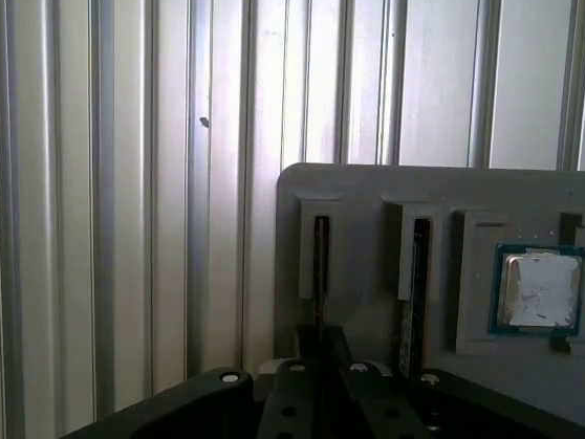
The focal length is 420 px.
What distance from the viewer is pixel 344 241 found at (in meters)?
0.166

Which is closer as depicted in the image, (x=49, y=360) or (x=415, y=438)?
(x=415, y=438)

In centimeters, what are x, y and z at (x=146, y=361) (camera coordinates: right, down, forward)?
(-6.4, 6.3, 18.0)

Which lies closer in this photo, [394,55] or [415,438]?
[415,438]

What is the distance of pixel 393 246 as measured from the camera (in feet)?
0.535

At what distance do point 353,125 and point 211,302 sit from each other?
9.7cm

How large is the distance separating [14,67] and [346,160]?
0.142 meters

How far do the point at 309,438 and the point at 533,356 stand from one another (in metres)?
0.137

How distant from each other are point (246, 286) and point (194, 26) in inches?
4.31

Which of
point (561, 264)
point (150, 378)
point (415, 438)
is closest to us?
point (415, 438)

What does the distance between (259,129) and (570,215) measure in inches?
5.14

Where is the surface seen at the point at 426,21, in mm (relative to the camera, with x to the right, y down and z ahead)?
(55, -81, 170)

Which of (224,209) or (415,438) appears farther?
(224,209)

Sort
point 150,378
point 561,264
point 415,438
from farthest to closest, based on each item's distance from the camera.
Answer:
1. point 150,378
2. point 561,264
3. point 415,438

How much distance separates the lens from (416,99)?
17.3 cm

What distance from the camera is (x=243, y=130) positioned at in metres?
0.172

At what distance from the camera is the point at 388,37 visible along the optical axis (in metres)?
0.170

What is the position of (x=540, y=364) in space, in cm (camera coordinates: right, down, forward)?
(10.5, 6.2, 17.4)

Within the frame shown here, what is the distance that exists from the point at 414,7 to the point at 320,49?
4.2cm

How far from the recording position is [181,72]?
170 millimetres

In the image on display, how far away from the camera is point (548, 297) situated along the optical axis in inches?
6.34

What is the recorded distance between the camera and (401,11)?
170mm

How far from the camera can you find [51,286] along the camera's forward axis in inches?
6.91
